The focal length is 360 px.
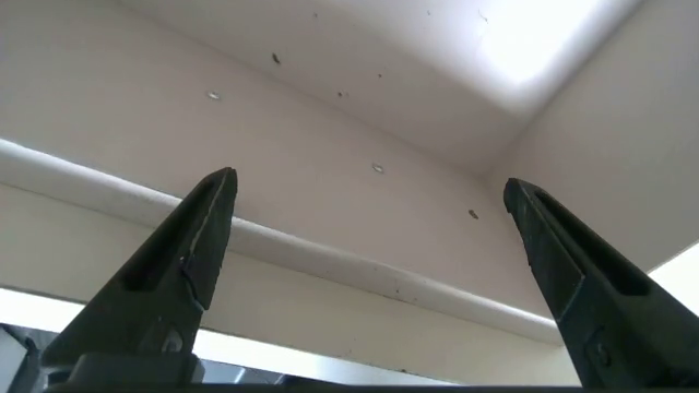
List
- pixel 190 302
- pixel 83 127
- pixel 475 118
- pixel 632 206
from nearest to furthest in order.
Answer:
pixel 190 302 < pixel 83 127 < pixel 632 206 < pixel 475 118

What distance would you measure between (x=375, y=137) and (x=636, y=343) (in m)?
0.189

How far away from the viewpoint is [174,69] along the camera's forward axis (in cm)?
17.9

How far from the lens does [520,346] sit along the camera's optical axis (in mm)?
177

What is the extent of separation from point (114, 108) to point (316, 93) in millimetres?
127

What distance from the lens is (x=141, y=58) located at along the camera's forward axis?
0.563ft

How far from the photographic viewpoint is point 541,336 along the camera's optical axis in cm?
18.5

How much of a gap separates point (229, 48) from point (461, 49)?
14.5 cm

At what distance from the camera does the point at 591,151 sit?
0.669 ft

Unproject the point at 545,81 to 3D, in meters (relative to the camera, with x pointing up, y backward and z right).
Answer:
(0.076, -0.236, 0.131)

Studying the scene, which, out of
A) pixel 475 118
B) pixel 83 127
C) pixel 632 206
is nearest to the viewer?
pixel 83 127

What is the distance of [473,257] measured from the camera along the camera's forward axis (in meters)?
0.188

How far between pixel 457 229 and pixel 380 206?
52mm

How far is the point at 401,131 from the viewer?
0.257m

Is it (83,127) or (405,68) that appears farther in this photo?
(405,68)

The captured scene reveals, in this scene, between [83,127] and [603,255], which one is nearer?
[603,255]

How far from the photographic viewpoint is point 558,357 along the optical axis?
0.609ft

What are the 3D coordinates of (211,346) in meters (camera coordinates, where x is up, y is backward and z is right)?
(-0.047, -0.111, -0.043)

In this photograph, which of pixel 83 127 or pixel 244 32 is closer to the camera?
pixel 83 127

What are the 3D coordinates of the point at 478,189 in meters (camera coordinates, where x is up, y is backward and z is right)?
(0.004, -0.263, 0.096)

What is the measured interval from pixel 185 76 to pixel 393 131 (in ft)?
0.456

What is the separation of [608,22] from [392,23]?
12.7 cm

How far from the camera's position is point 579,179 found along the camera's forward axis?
8.08 inches
